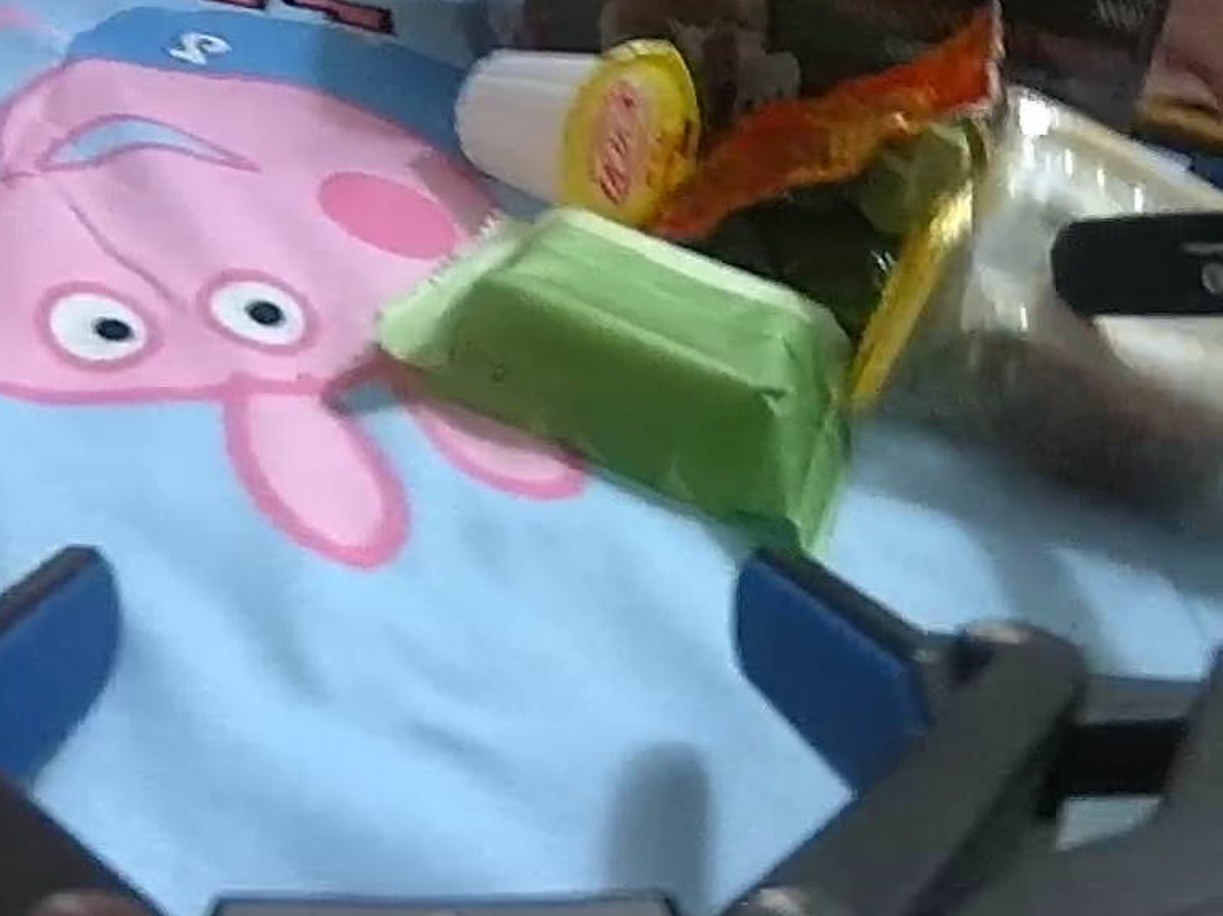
How big is the green snack at (686, 376) along its longest side? A rough figure will do. Reply in plain English. Somewhere around 79 mm.
